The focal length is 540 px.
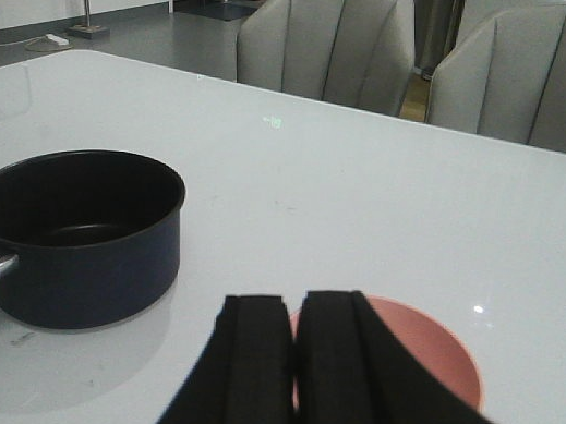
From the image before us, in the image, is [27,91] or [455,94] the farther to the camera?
[455,94]

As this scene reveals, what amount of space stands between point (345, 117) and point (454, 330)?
20.58 inches

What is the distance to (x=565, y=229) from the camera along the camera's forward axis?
64.4cm

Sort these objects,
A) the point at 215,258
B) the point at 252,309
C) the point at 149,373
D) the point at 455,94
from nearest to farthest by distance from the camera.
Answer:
the point at 252,309, the point at 149,373, the point at 215,258, the point at 455,94

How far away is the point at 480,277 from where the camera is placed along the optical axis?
0.545 meters

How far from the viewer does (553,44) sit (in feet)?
4.000

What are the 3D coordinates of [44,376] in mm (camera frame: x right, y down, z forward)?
(-172, 118, 395)

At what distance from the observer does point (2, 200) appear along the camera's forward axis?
18.33 inches

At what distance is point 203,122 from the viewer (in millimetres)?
848

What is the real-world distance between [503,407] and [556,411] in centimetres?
4.0

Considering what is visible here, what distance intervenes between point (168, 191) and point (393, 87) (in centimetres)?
90.6

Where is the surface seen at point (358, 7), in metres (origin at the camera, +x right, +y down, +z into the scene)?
(0.197, -0.536, 1.388)

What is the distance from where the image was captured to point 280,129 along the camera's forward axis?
0.850 metres

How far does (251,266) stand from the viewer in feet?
1.735

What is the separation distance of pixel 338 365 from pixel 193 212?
20.85 inches

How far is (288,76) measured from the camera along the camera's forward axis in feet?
4.851

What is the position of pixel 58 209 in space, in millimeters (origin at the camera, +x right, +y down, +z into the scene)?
(-219, -2, 526)

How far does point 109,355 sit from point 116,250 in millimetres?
83

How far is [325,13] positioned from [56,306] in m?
1.210

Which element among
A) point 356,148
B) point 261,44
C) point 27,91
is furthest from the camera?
point 261,44

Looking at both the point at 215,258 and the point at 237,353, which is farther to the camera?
the point at 215,258

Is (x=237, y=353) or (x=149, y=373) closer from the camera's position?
(x=237, y=353)

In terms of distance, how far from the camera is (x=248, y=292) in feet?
1.602
